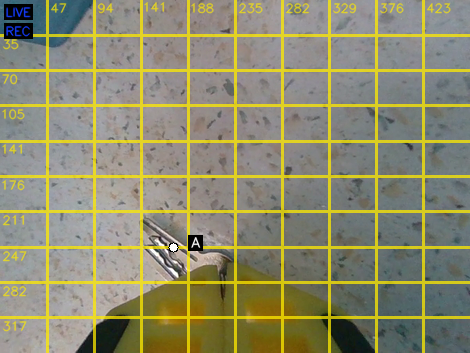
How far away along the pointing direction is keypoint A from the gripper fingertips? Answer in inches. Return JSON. {"answer_in": 0.6}
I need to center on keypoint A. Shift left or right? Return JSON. {"answer": "left"}
